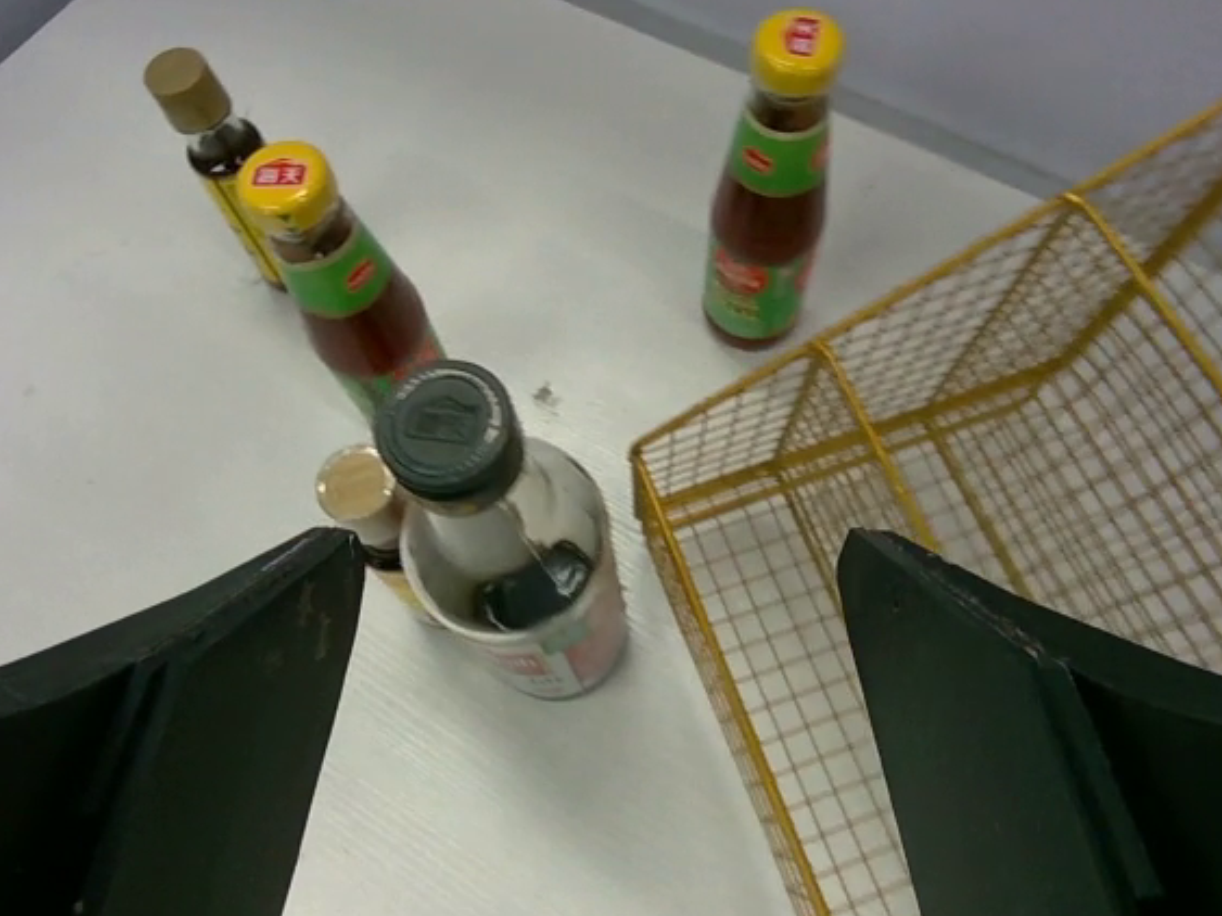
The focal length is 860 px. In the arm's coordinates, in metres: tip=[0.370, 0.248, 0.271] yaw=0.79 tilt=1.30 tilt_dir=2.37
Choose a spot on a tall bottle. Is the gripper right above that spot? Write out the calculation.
Tall bottle: pixel (769, 198)
Going straight down, the gripper lands at: (635, 724)
Gap right in the image ≈ 0.064 m
Gap up in the image ≈ 0.193 m
Image right, in the arm's axes = (cos(yaw), sin(yaw)) = (cos(0.79), sin(0.79)) = (0.704, 0.710)
Image up, in the arm's axes = (-sin(yaw), cos(yaw)) = (-0.710, 0.704)
Move = gap right × image right + gap up × image up = 0.064 × (0.704, 0.710) + 0.193 × (-0.710, 0.704) = (-0.092, 0.181) m
New position = tip + move = (0.370, 0.248) + (-0.092, 0.181) = (0.278, 0.429) m
Distance to move = √((-0.092)² + 0.181²) = 0.203 m
Lined up (within 0.02 m)? 0.203 ≥ 0.02, so no
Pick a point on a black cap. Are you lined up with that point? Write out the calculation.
Black cap: pixel (452, 448)
Going straight down, the gripper lands at: (635, 724)
Gap right in the image ≈ -0.032 m
Gap up in the image ≈ 0.031 m
Image right, in the arm's axes = (cos(yaw), sin(yaw)) = (cos(0.79), sin(0.79)) = (0.704, 0.710)
Image up, in the arm's axes = (-sin(yaw), cos(yaw)) = (-0.710, 0.704)
Move = gap right × image right + gap up × image up = -0.032 × (0.704, 0.710) + 0.031 × (-0.710, 0.704) = (-0.045, -0.001) m
New position = tip + move = (0.370, 0.248) + (-0.045, -0.001) = (0.325, 0.247) m
Distance to move = √((-0.045)² + (-0.001)²) = 0.045 m
Lined up (within 0.02 m)? 0.045 ≥ 0.02, so no
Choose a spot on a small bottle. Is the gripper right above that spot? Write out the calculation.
Small bottle: pixel (181, 79)
Going straight down, the gripper lands at: (635, 724)
Gap right in the image ≈ -0.187 m
Gap up in the image ≈ 0.250 m
Image right, in the arm's axes = (cos(yaw), sin(yaw)) = (cos(0.79), sin(0.79)) = (0.704, 0.710)
Image up, in the arm's axes = (-sin(yaw), cos(yaw)) = (-0.710, 0.704)
Move = gap right × image right + gap up × image up = -0.187 × (0.704, 0.710) + 0.250 × (-0.710, 0.704) = (-0.309, 0.043) m
New position = tip + move = (0.370, 0.248) + (-0.309, 0.043) = (0.061, 0.291) m
Distance to move = √((-0.309)² + 0.043²) = 0.312 m
Lined up (within 0.02 m)? 0.312 ≥ 0.02, so no
